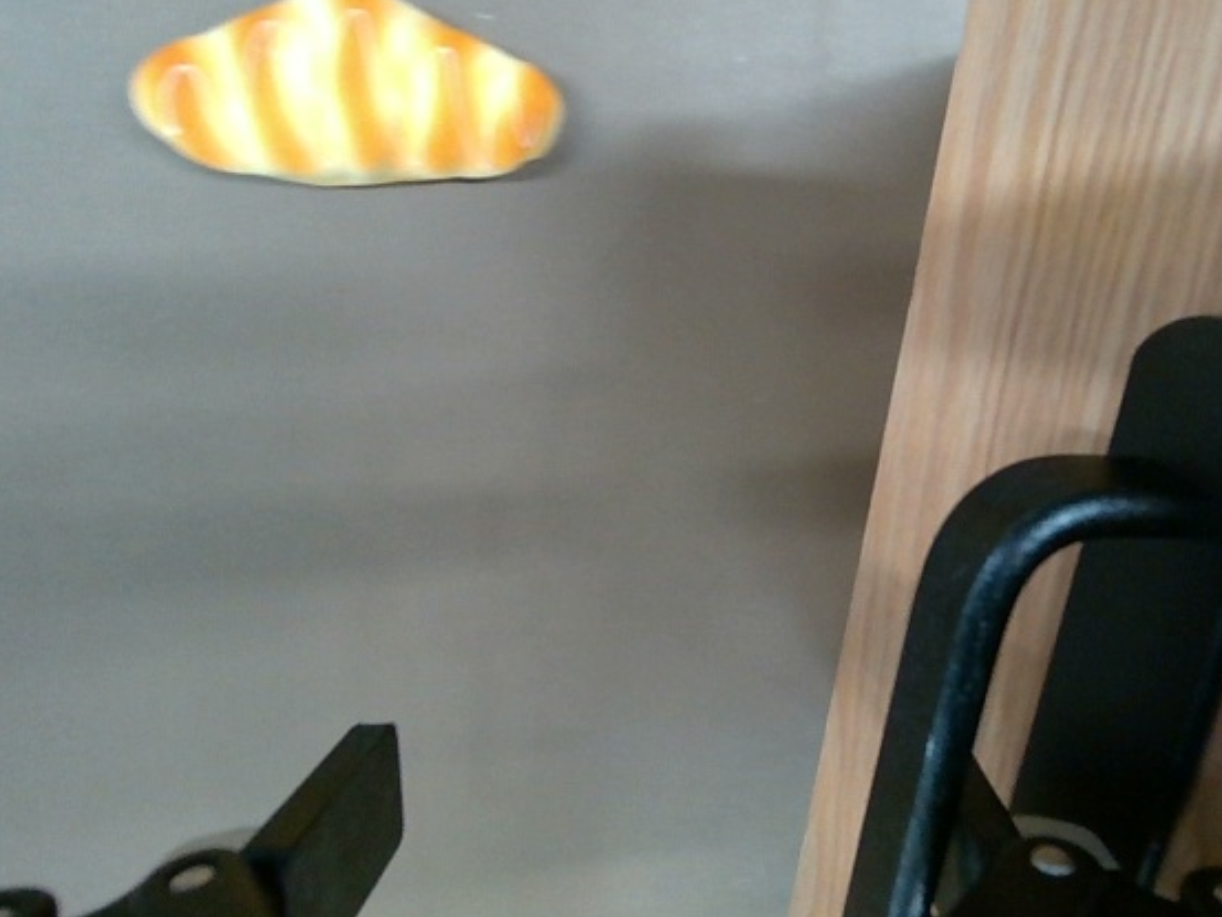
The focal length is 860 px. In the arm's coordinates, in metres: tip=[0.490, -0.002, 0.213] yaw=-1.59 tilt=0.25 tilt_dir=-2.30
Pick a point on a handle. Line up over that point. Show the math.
Handle: at (962, 606)
Spot straight below the gripper: (580, 385)
Offset right in the picture ≈ 0.039 m
Offset up in the picture ≈ 0.040 m (as if seen from straight overhead; perspective puts the point's pixel below the landing spot)
Picture right, in the arm's axes = (cos(yaw), sin(yaw)) = (cos(-1.59), sin(-1.59)) = (-0.019, -1.000)
Picture up, in the arm's axes = (-sin(yaw), cos(yaw)) = (1.000, -0.019)
Move = offset right × picture right + offset up × picture up = 0.039 × (-0.019, -1.000) + 0.040 × (1.000, -0.019) = (0.039, -0.040) m
New position = tip + move = (0.490, -0.002) + (0.039, -0.040) = (0.529, -0.042) m
Length of the move = √(0.039² + (-0.040)²) = 0.056 m
Lined up before the move (within 0.02 m)? 0.056 ≥ 0.02, so no
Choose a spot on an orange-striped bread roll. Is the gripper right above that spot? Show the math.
Orange-striped bread roll: at (348, 87)
Spot straight below the gripper: (580, 385)
Offset right in the picture ≈ -0.071 m
Offset up in the picture ≈ 0.116 m
Picture right, in the arm's axes = (cos(yaw), sin(yaw)) = (cos(-1.59), sin(-1.59)) = (-0.019, -1.000)
Picture up, in the arm's axes = (-sin(yaw), cos(yaw)) = (1.000, -0.019)
Move = offset right × picture right + offset up × picture up = -0.071 × (-0.019, -1.000) + 0.116 × (1.000, -0.019) = (0.117, 0.069) m
New position = tip + move = (0.490, -0.002) + (0.117, 0.069) = (0.607, 0.067) m
Length of the move = √(0.117² + 0.069²) = 0.136 m
Lined up (within 0.02 m)? 0.136 ≥ 0.02, so no
